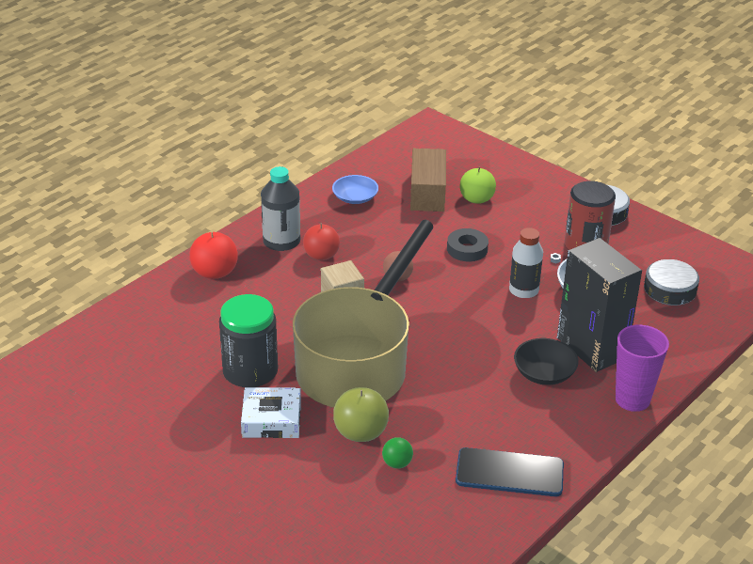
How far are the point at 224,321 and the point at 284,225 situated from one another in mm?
341

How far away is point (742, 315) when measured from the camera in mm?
2153

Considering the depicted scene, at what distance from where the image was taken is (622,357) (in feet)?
6.300

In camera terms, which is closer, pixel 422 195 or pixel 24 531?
pixel 24 531

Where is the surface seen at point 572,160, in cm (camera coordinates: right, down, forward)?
(52.7, -32.7, 363.1)

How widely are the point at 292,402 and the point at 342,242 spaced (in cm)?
43.3

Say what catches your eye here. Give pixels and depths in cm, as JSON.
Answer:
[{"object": "bottle", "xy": [526, 264], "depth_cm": 213.8}, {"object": "pot", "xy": [355, 335], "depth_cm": 209.3}]

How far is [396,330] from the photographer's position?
6.690ft

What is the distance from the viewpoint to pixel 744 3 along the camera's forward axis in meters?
4.386

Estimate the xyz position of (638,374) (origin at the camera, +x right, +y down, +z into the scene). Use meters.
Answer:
(0.372, 0.132, 1.921)

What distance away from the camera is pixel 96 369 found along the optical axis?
79.85 inches

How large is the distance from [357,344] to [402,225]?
33.1 centimetres

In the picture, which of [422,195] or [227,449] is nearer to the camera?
[227,449]

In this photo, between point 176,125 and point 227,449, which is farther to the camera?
point 176,125

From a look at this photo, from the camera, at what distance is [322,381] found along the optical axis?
1.947 meters

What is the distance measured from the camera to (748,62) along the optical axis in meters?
4.074

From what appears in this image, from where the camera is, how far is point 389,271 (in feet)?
6.769

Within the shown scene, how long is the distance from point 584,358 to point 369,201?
0.534m
